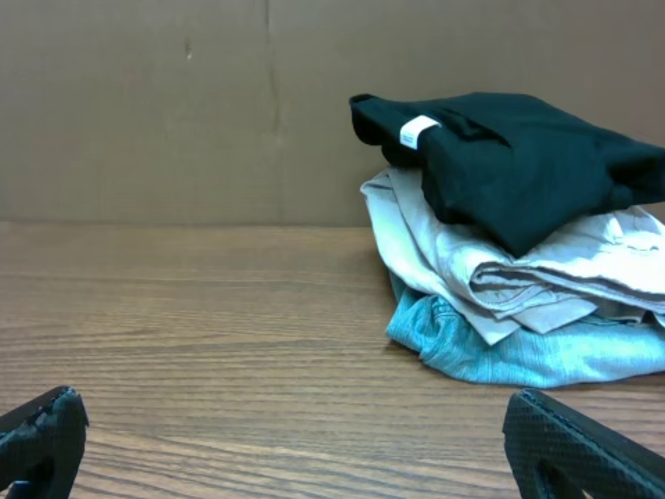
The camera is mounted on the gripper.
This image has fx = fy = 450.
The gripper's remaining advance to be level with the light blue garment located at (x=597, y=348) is 20.2 cm.
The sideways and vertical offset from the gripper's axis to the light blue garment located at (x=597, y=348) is 22.6 cm to the right and 13.6 cm down.
